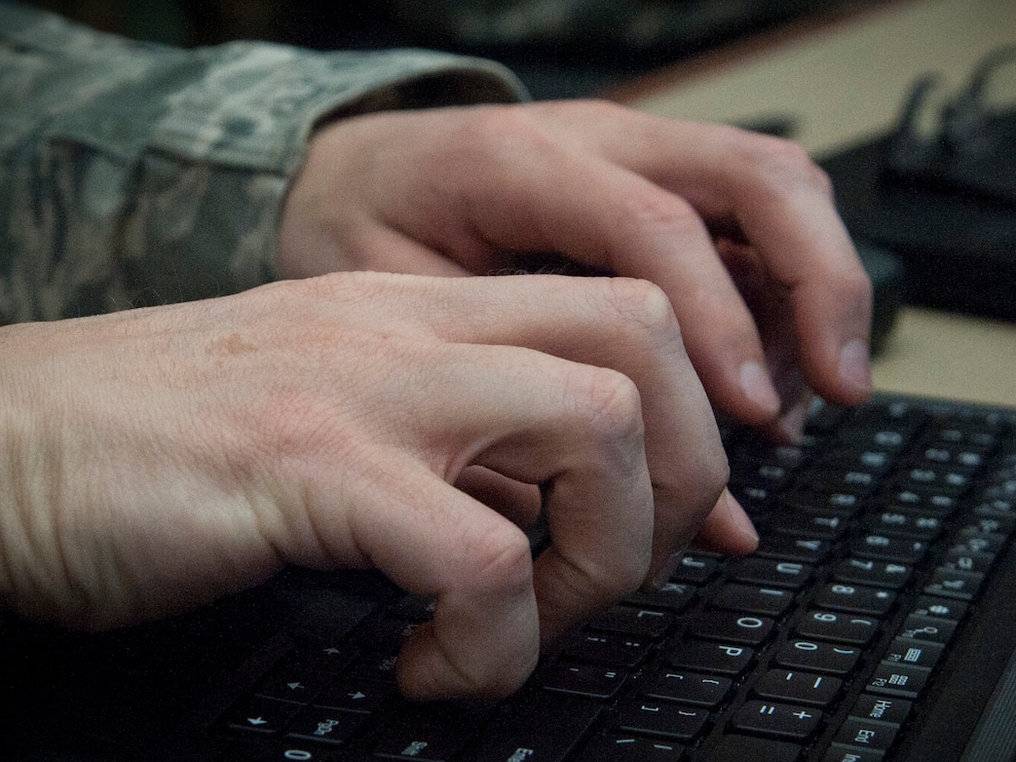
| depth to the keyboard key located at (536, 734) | 0.429 m. |
